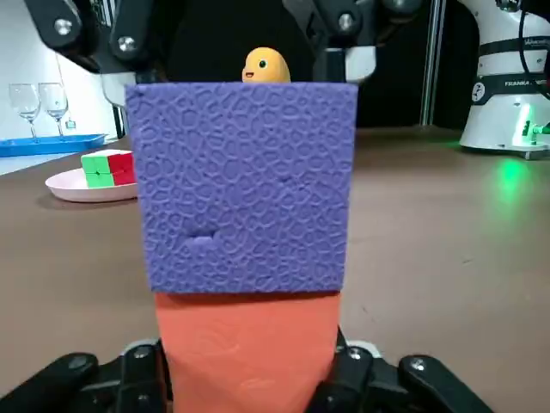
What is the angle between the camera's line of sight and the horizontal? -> roughly 18 degrees
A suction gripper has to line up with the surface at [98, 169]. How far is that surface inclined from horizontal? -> roughly 84 degrees
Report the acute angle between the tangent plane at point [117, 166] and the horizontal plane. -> roughly 83 degrees
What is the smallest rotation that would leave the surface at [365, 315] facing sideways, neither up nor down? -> roughly 90 degrees
